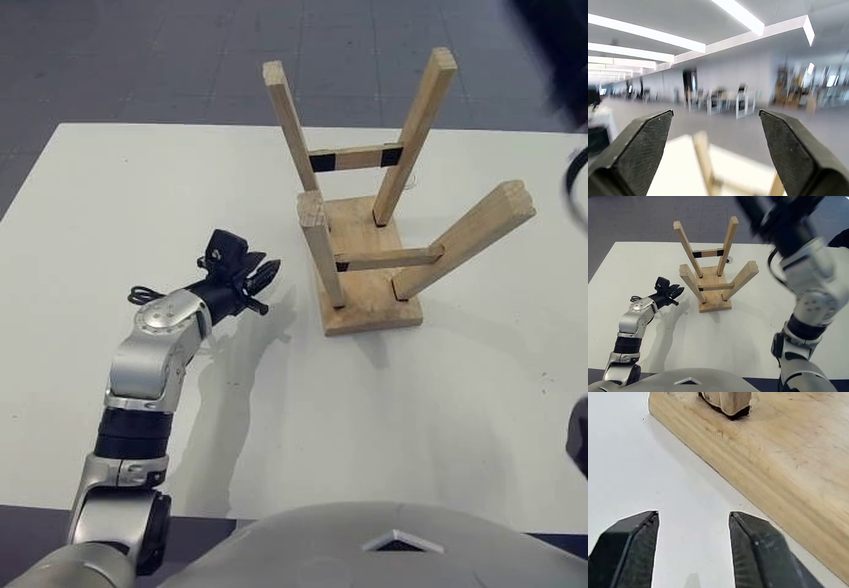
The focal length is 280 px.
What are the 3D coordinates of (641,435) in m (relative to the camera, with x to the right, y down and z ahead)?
(-0.057, -0.040, 0.207)

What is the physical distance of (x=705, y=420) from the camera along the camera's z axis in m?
0.178

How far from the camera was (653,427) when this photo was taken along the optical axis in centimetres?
21.5

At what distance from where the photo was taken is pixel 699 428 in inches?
7.22

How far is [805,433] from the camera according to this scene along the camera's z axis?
17.7 centimetres

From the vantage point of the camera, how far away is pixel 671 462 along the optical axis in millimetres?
192

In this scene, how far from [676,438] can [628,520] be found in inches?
5.31

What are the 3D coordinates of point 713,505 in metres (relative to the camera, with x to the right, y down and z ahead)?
(-0.004, 0.010, 0.171)

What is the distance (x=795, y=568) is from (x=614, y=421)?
19.2 centimetres

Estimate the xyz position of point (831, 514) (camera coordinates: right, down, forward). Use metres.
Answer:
(0.053, 0.012, 0.136)

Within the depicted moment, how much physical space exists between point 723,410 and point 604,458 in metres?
0.086

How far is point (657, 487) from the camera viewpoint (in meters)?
0.175

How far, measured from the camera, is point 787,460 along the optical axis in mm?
158

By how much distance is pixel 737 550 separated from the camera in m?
0.086

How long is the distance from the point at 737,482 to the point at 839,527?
66 mm

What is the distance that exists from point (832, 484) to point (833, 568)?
0.043m

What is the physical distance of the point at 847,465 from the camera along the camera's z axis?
160 millimetres

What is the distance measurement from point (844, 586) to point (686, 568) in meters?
0.080
